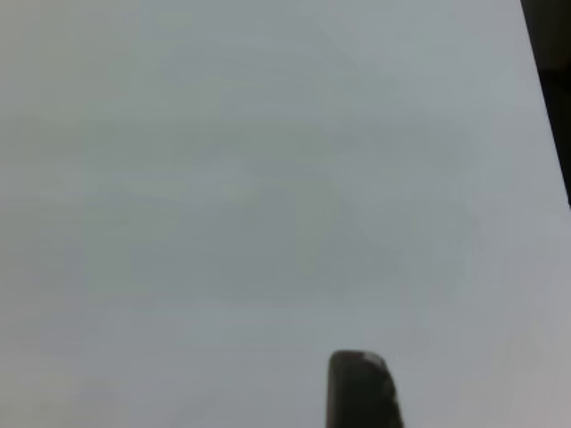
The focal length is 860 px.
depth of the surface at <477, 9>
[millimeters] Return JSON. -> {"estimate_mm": 604}
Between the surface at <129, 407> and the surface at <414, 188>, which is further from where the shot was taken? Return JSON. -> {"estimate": "surface at <414, 188>"}
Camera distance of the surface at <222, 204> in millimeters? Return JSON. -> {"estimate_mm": 517}
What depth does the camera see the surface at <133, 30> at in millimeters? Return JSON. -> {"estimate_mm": 568}
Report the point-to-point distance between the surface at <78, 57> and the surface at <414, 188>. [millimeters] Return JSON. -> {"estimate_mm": 233}
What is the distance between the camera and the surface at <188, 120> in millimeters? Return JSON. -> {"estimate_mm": 541}
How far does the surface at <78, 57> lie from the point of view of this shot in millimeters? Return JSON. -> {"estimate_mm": 554}
